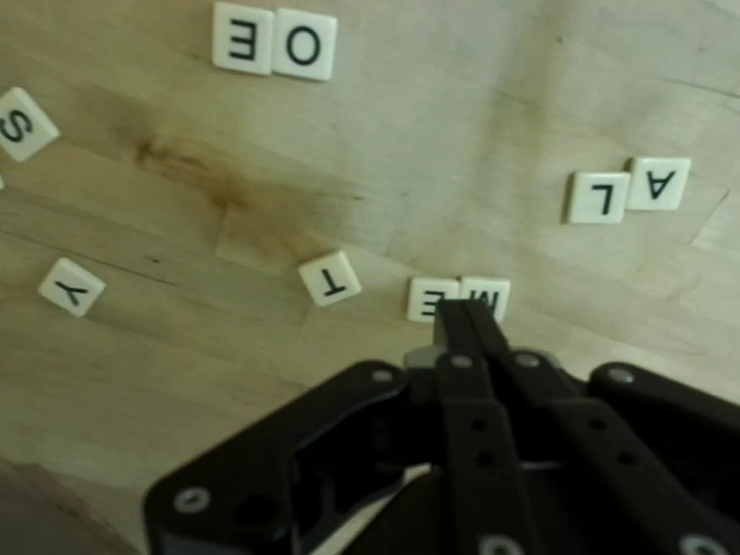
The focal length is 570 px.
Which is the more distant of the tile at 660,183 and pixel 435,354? The tile at 660,183 lies farther out.
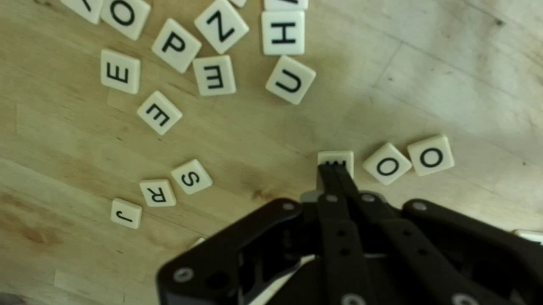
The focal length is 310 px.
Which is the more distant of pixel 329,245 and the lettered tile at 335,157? The lettered tile at 335,157 lies farther out.
